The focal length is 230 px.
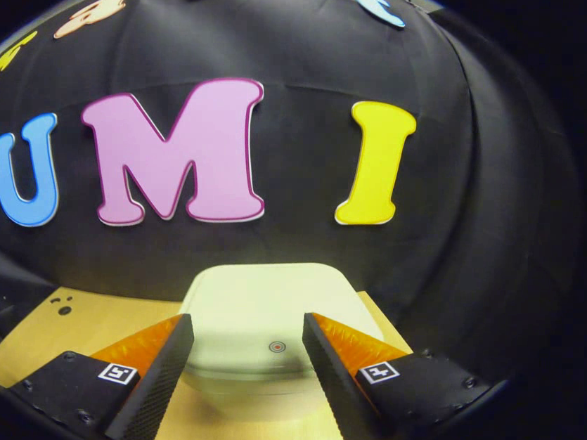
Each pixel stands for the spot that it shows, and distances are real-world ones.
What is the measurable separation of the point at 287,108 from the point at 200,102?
148mm

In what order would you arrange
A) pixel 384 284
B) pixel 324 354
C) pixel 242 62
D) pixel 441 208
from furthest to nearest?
pixel 384 284 → pixel 441 208 → pixel 242 62 → pixel 324 354

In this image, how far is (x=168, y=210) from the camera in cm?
38.1

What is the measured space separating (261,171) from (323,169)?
0.117m

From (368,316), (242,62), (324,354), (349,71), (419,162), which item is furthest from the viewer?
(419,162)

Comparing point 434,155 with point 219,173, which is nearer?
point 219,173

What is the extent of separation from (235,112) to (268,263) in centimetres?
35.7

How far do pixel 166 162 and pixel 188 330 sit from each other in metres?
0.330

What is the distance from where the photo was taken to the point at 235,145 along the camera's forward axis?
0.356 metres

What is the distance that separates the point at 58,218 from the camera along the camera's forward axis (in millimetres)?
309

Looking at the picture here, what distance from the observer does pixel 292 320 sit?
201 millimetres

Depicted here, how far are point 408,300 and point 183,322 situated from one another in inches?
30.16

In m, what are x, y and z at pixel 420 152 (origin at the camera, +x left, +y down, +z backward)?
(-0.296, -0.170, -0.436)

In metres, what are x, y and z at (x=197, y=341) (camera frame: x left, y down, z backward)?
(0.077, 0.120, -0.157)

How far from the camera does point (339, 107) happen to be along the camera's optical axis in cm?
36.1

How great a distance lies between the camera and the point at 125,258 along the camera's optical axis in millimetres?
414

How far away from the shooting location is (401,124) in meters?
0.394

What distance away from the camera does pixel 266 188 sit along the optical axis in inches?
16.08

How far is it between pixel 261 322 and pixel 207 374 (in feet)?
0.259

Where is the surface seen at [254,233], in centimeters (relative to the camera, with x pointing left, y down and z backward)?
(7.7, 3.0, -44.9)

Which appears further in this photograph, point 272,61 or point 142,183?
point 142,183

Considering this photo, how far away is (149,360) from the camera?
0.225 ft

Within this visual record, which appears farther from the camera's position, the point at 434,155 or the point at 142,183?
the point at 434,155
